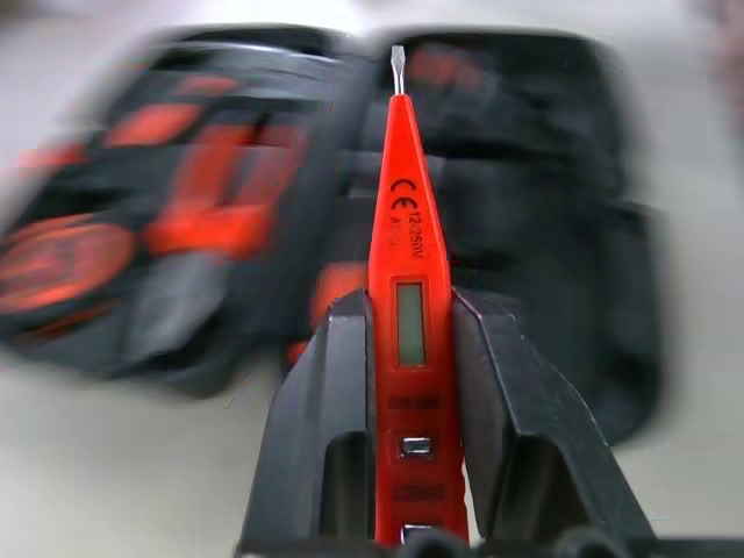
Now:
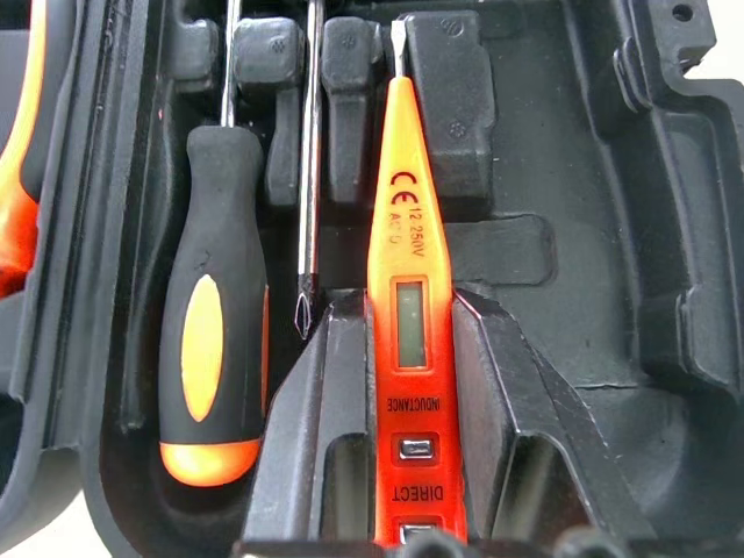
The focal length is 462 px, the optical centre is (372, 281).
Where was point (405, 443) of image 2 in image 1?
moved
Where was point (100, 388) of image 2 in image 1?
[273, 303]
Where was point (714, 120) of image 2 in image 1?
[632, 220]
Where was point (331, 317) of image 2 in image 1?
on the gripper
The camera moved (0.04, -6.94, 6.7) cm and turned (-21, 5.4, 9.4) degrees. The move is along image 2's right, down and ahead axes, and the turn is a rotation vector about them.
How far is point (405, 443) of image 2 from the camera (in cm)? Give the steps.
Same point in image 1: it moved, so can't triangulate
Depth by eye ≈ 8.3 cm
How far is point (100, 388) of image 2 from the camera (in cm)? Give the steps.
Same point in image 1: (273, 303)
Lens distortion: small
Corrected for the turn = (273, 303) rotated by (21, -5.4, -9.4) degrees = (211, 149)
Disparity in y = 149 - 388 = -239 px
Pixels from centre = 149 - 281 = -132 px
Depth = (focal length · move down - pixels from centre · move ahead) / disparity = (462 · (-6.94) - (-132) · 6.7) / (-239) = (-3206.28 - (-884.4)) / (-239) = -2321.88 / (-239) = 9.7 cm
